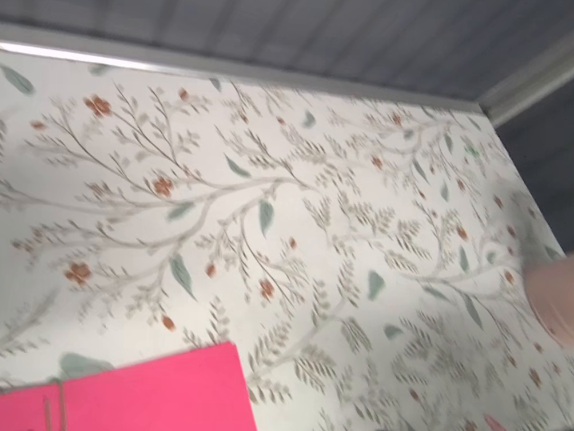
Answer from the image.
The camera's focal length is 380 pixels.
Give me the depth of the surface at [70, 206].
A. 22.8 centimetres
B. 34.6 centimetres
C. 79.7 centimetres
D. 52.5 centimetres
A. 22.8 centimetres
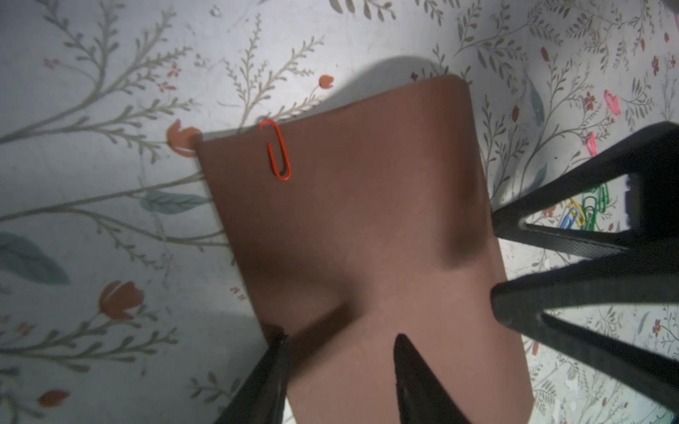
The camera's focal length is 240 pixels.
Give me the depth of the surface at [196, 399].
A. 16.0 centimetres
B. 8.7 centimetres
B. 8.7 centimetres
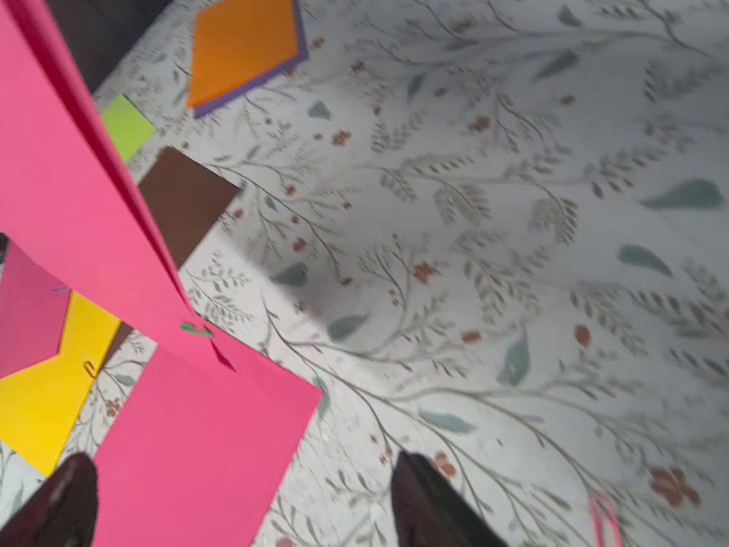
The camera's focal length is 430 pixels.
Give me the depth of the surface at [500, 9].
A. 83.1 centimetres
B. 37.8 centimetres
B. 37.8 centimetres
